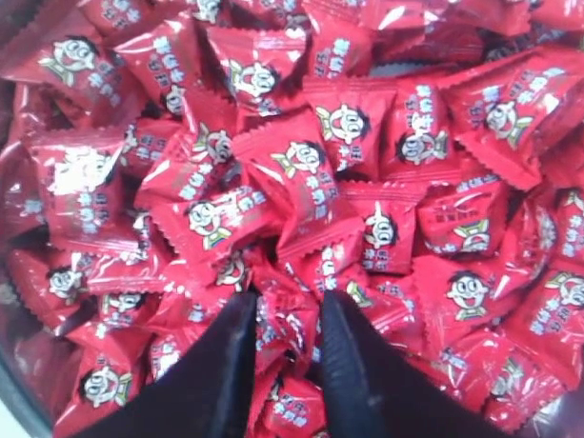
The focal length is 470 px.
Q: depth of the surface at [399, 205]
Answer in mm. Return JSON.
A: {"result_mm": 156}
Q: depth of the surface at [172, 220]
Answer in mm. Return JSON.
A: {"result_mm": 151}
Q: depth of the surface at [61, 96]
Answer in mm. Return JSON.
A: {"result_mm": 142}
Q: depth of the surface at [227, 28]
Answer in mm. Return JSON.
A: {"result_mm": 146}
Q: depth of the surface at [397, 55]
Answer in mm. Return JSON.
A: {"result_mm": 149}
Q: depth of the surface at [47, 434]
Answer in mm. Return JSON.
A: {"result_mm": 152}
